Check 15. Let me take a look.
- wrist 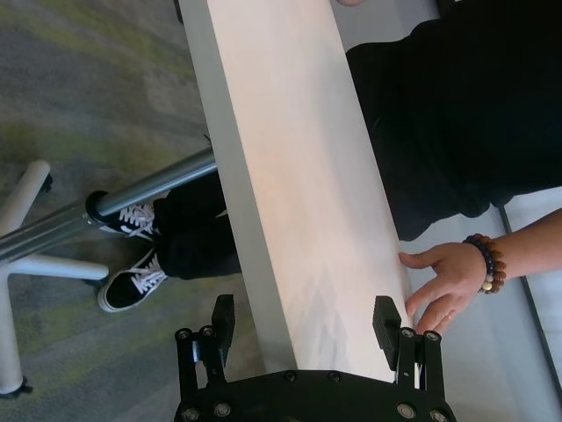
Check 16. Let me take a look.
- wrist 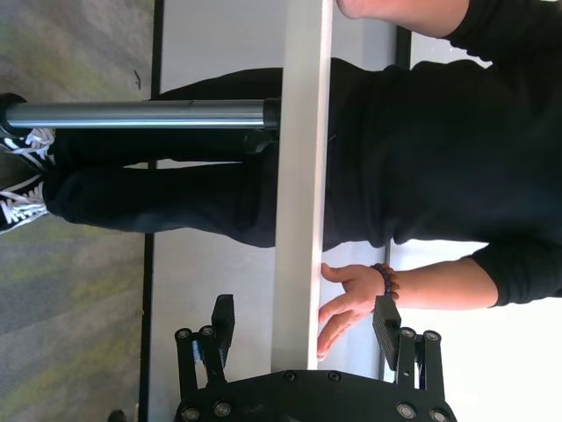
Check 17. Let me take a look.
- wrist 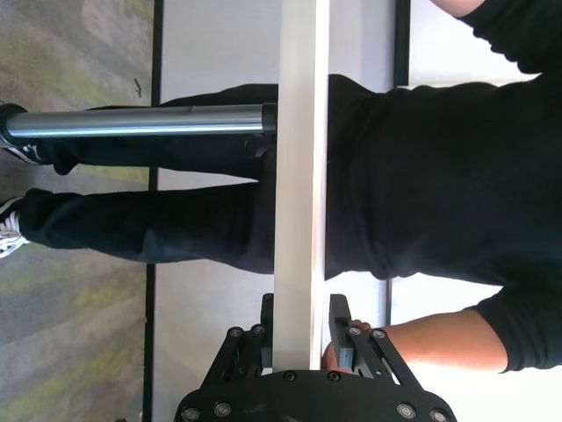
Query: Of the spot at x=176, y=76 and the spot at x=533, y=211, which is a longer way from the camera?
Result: The spot at x=176, y=76
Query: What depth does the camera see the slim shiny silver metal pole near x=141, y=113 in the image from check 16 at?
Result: 0.35 metres
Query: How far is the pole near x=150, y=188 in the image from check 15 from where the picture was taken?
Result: 0.44 metres
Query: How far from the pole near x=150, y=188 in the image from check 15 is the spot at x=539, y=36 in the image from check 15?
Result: 0.52 metres
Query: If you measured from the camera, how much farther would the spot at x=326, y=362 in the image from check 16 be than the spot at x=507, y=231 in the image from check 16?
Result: 0.77 metres
